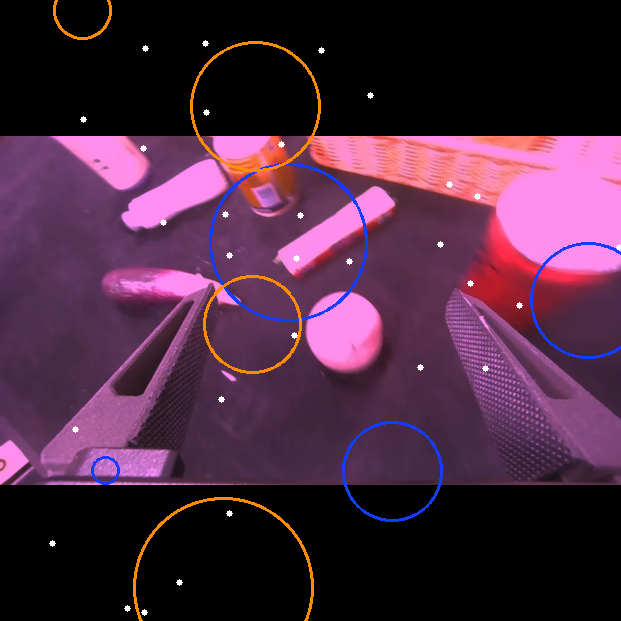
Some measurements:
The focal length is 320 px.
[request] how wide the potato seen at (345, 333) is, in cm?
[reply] Around 6.8 cm, I'd say.
